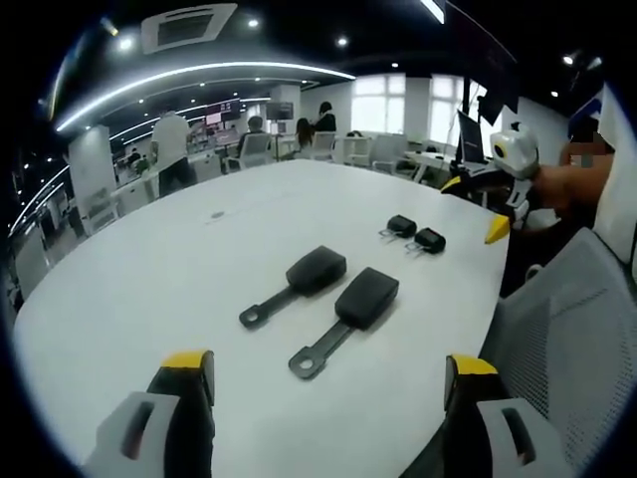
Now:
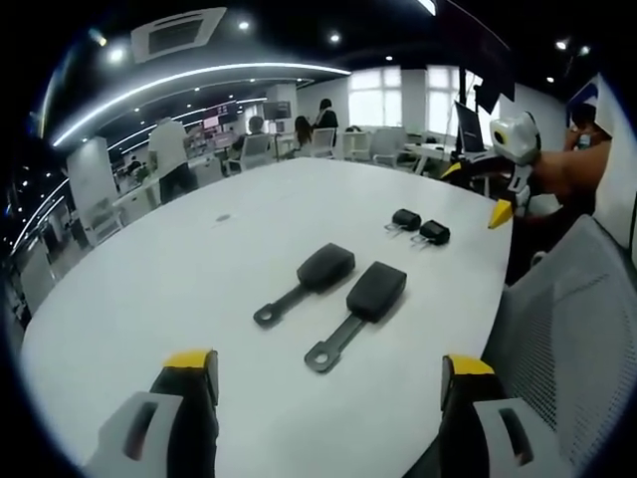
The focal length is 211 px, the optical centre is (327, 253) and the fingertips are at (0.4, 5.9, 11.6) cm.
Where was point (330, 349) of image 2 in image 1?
[316, 354]
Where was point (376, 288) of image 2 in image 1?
[366, 294]
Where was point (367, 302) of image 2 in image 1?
[356, 308]
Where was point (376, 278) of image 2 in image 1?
[367, 284]
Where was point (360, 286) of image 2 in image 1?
[350, 291]
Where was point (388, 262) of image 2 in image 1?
[380, 268]
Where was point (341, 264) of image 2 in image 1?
[332, 268]
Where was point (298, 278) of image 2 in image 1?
[287, 280]
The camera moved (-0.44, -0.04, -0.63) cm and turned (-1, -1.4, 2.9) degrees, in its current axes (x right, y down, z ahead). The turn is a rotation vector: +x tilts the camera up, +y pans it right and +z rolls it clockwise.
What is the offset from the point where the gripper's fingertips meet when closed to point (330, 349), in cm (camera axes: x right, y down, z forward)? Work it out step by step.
In image 1: (316, 354)
Lens distortion: small
Corrected for the turn = (316, 354) rotated by (1, 1.4, -2.9) degrees = (326, 350)
Shift in x = 326 - 330 = -4 px, too small to triangulate
Estimated depth ≈ 20.2 cm
Right of the camera ≈ 0.4 cm
Down from the camera ≈ 9.8 cm
Offset = (right, down, depth) - fingertips = (0.4, 9.8, 20.2) - (0.4, 5.9, 11.6) = (0.0, 3.9, 8.6) cm
Would the fingertips close on that exact spot? no
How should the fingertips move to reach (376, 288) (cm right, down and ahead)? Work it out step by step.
In image 1: (366, 294)
Lens distortion: small
Corrected for the turn = (366, 294) rotated by (1, 1.4, -2.9) degrees = (373, 288)
Shift in x = 373 - 376 = -3 px, too small to triangulate
Estimated depth ≈ 23.9 cm
Right of the camera ≈ 5.7 cm
Down from the camera ≈ 4.0 cm
Offset = (right, down, depth) - fingertips = (5.7, 4.0, 23.9) - (0.4, 5.9, 11.6) = (5.3, -1.9, 12.3) cm
Would the fingertips close on that exact spot? no
